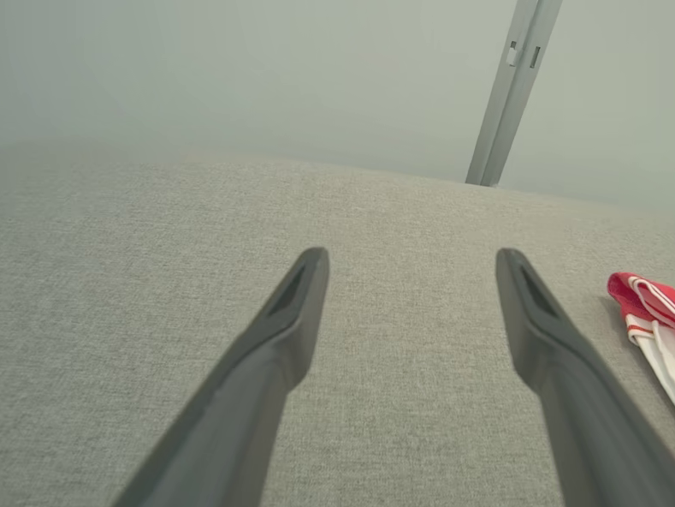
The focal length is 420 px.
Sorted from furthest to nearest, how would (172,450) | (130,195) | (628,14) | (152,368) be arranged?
(628,14) → (130,195) → (152,368) → (172,450)

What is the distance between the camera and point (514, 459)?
19.9cm

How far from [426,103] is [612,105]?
329 mm

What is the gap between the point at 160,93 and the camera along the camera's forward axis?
2.283ft

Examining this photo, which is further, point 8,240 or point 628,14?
point 628,14

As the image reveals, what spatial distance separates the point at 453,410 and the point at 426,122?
601 mm

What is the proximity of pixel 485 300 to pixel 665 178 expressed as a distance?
72.2 centimetres

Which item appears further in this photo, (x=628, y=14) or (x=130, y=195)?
(x=628, y=14)

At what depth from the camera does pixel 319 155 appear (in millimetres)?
759

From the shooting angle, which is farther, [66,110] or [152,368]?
[66,110]

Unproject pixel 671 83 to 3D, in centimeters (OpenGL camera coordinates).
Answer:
(57.0, 29.3, -63.0)

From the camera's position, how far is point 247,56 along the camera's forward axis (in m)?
0.66

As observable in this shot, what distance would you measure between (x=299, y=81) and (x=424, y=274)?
1.632ft

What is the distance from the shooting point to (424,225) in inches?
14.05

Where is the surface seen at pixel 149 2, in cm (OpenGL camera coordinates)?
(-26.7, 35.7, -61.8)

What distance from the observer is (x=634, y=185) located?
747 millimetres

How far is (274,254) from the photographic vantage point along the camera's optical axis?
0.30m

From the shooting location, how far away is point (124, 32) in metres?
0.64

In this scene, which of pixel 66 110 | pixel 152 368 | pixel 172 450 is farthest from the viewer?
pixel 66 110

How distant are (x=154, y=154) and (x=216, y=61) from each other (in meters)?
0.33

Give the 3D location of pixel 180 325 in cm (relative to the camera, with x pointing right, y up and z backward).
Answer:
(-8.5, -3.9, -24.5)

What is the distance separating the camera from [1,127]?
72.7 centimetres

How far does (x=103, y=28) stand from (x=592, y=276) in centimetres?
72.3
